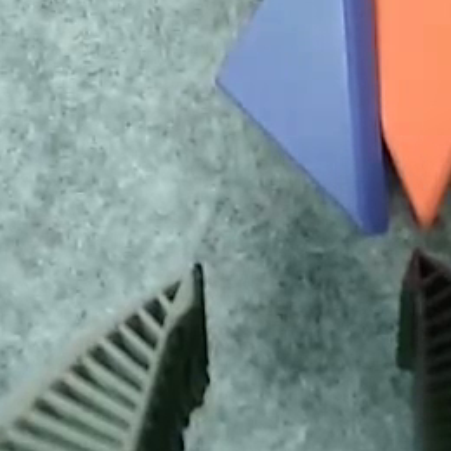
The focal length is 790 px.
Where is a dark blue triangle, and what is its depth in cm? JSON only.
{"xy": [297, 71], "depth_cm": 14.9}
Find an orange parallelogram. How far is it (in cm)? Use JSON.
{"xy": [436, 54], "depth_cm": 14.7}
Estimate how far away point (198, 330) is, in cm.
11.9
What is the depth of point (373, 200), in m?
0.142
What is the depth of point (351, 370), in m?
0.148
